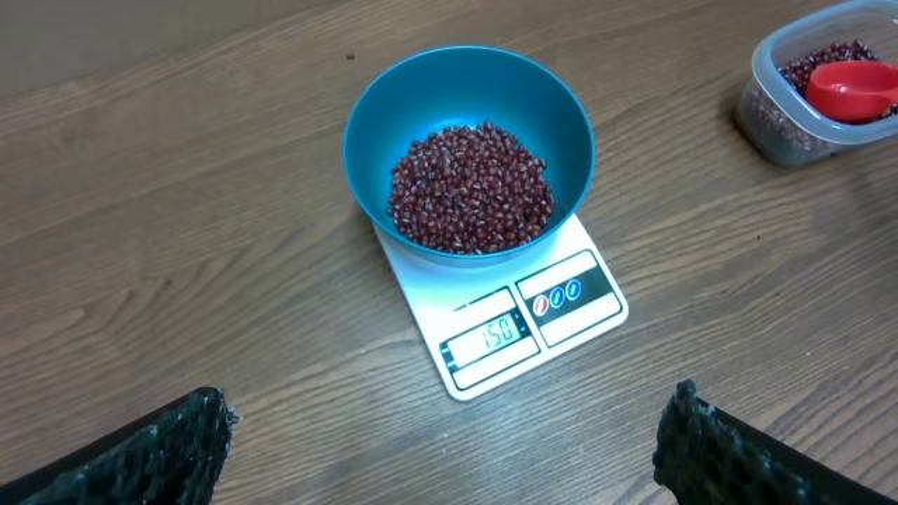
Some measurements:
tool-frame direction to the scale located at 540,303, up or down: down
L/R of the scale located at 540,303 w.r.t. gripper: right
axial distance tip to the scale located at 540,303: 0.225 metres
